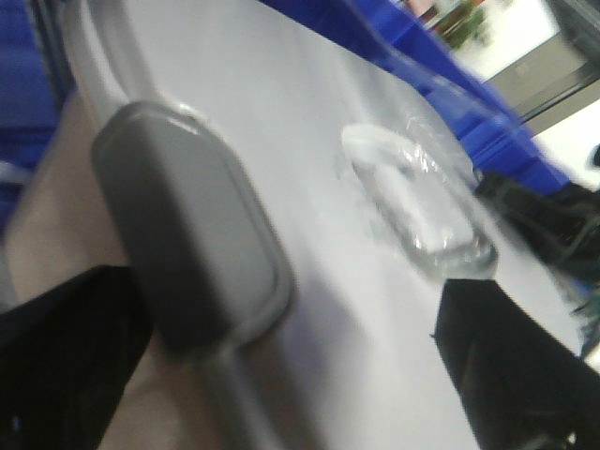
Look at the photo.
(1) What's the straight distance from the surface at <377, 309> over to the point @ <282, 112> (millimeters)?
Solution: about 77 mm
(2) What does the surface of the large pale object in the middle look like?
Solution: Smooth and slightly shiny
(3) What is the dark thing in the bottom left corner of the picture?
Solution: A black gripper finger
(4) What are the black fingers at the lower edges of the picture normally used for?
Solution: They are used to grip and hold objects.
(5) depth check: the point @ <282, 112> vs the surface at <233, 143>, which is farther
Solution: the point @ <282, 112>
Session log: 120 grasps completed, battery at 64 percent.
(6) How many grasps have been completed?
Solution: 120 grasps
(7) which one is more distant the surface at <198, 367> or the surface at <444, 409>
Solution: the surface at <444, 409>
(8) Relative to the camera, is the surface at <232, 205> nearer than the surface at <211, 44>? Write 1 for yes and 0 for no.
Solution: 1
